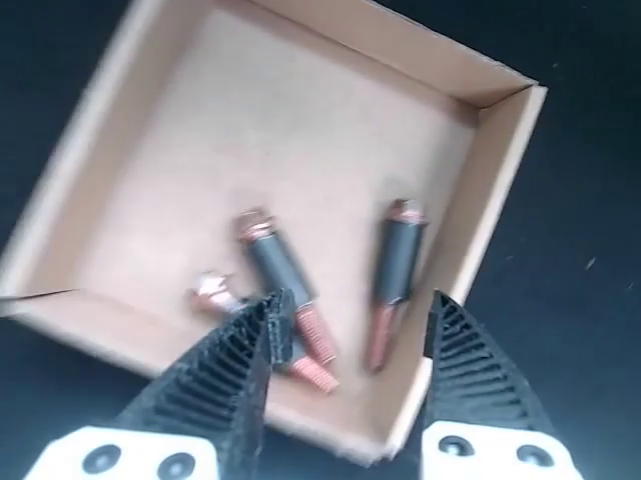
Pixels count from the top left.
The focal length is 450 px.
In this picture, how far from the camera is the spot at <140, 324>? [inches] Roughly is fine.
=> 7 in
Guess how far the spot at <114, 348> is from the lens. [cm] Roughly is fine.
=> 16 cm
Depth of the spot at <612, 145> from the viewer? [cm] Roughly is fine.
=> 23 cm
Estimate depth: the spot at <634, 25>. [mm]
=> 229 mm
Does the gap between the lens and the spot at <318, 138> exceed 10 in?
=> No
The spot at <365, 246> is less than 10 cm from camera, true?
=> No
